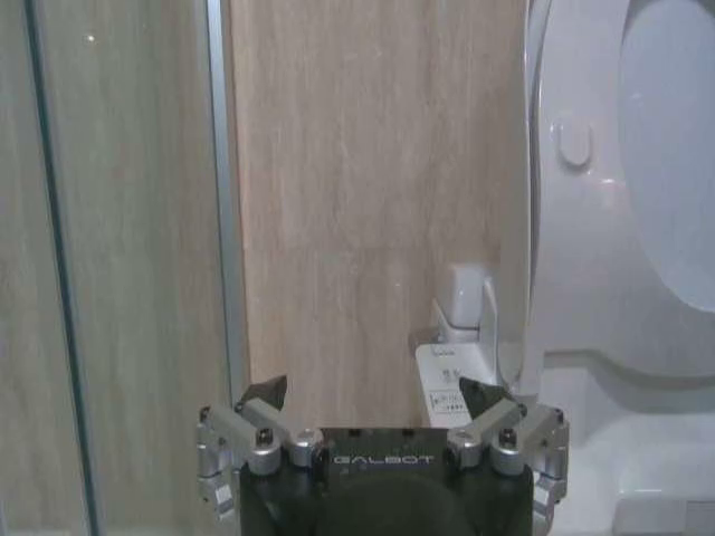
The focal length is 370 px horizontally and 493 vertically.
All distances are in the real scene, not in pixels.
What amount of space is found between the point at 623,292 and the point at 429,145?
400 millimetres

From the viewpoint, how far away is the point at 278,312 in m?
0.725

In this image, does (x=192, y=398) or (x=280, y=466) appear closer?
(x=280, y=466)

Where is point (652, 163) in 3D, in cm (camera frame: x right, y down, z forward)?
(34.2, -9.5, 42.5)

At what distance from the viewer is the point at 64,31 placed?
0.661 metres

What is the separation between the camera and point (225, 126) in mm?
667

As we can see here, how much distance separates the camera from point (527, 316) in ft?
1.241

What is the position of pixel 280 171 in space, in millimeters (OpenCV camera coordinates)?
(-156, -143, 693)

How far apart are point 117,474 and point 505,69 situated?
989 mm

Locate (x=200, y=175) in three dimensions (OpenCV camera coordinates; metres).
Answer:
(-0.302, -0.134, 0.674)

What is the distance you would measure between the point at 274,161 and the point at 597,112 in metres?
0.522

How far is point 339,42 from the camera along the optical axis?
669 millimetres

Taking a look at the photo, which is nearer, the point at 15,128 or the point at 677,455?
the point at 677,455

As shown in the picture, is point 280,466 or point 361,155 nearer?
point 280,466

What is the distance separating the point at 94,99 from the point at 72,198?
0.148m

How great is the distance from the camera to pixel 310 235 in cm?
70.7

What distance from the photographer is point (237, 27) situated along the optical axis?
26.32 inches

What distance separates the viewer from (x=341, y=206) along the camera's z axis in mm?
701

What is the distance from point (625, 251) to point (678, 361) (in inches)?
5.06

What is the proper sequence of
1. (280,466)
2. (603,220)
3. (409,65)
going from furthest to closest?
(409,65) > (603,220) > (280,466)

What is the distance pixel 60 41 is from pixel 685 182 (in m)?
0.993

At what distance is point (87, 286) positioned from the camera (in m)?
0.714

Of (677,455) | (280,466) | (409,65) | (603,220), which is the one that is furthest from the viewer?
(409,65)
